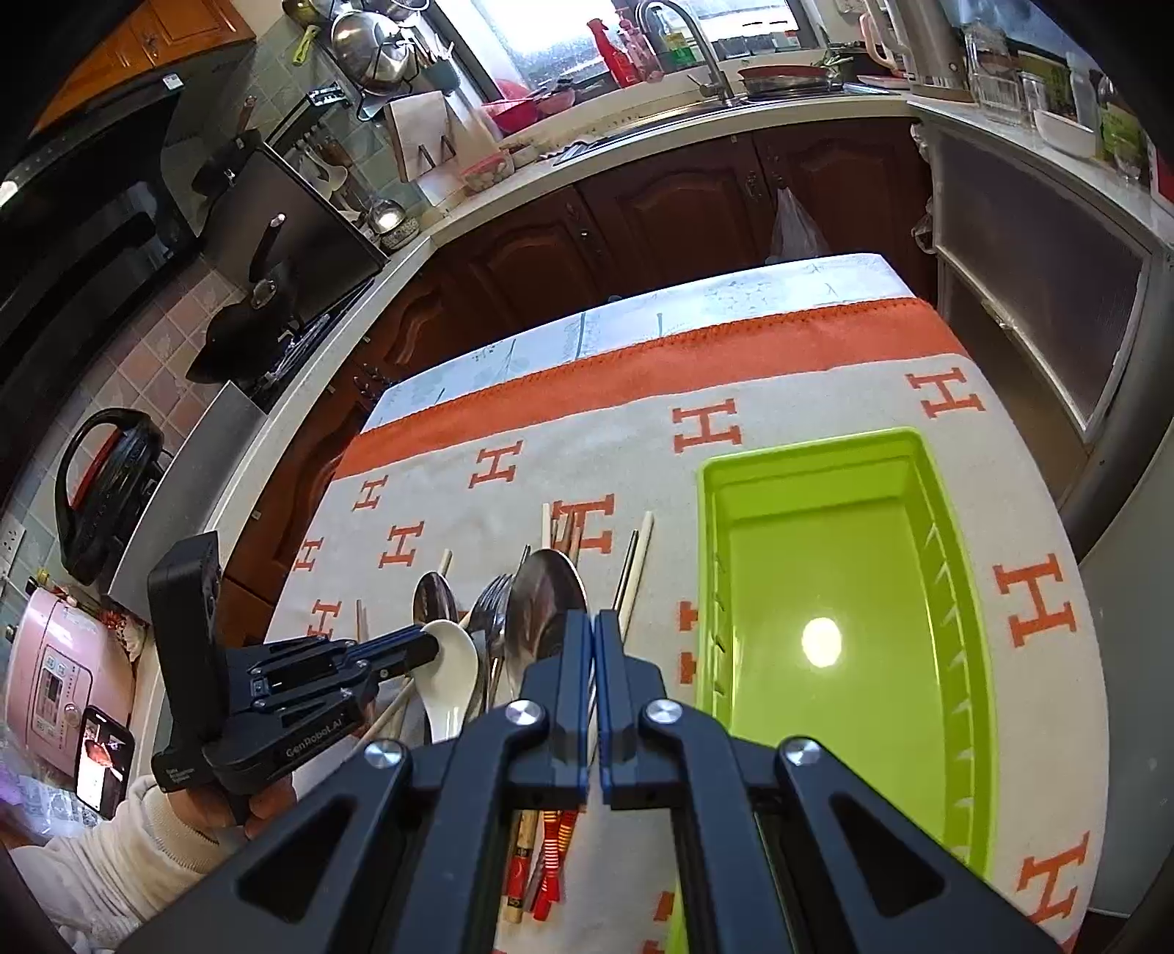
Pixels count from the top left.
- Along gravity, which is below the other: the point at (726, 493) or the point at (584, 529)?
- the point at (584, 529)
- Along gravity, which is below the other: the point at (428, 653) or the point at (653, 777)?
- the point at (428, 653)
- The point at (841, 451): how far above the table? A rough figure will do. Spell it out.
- four centimetres
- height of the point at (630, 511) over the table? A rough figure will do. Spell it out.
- zero centimetres
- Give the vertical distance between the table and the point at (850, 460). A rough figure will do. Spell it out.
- three centimetres
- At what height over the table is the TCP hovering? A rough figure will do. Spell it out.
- ten centimetres
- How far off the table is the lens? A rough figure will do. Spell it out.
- twenty-one centimetres
